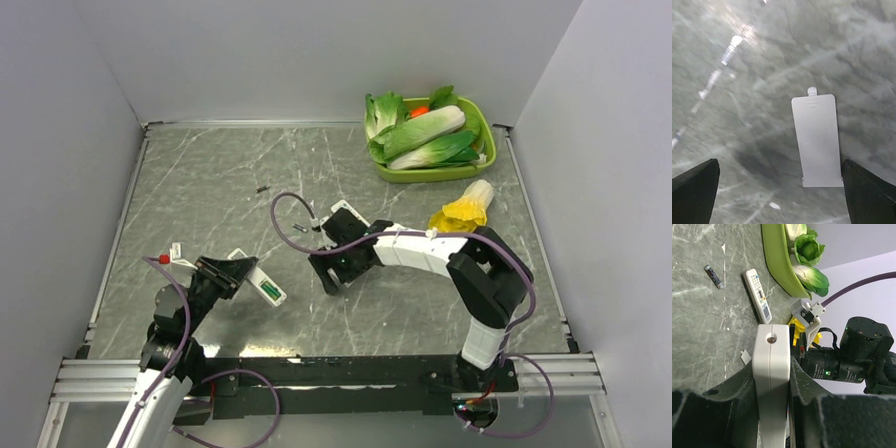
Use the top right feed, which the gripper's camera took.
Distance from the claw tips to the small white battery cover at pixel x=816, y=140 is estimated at 2.7 cm.
